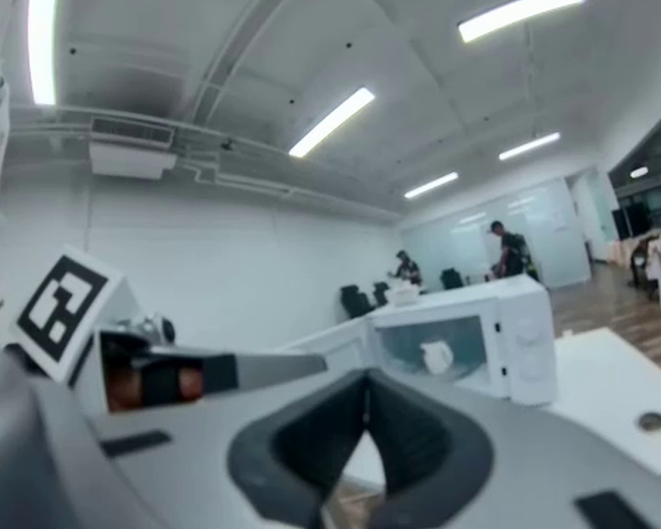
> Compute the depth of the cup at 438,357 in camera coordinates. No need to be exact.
The cup at 438,357 sits about 51 cm away.
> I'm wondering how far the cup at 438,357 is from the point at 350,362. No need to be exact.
Roughly 23 cm in a straight line.
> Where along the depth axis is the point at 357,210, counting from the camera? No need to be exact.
Roughly 523 cm.
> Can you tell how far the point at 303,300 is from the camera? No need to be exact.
The camera is 380 cm from the point at 303,300.
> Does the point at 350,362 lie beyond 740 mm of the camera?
No
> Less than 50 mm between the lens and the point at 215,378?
No
